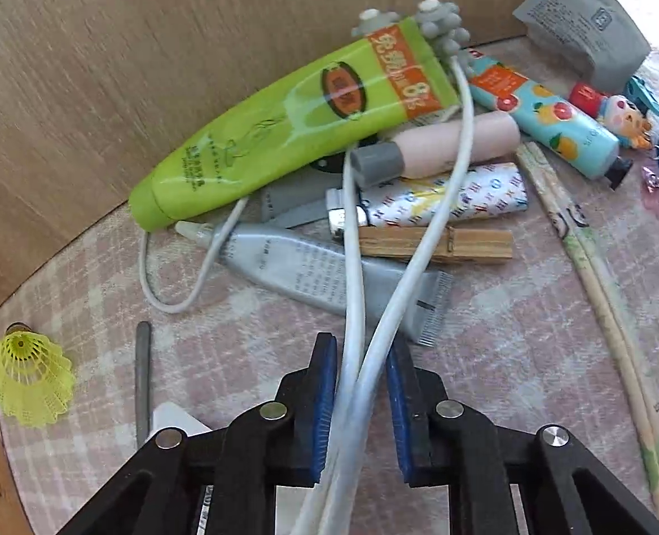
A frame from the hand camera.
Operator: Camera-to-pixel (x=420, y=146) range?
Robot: roughly 119mm
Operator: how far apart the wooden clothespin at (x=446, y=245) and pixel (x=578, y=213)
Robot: roughly 65mm
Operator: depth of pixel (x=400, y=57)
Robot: roughly 113mm
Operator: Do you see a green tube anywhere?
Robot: yes
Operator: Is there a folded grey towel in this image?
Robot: no
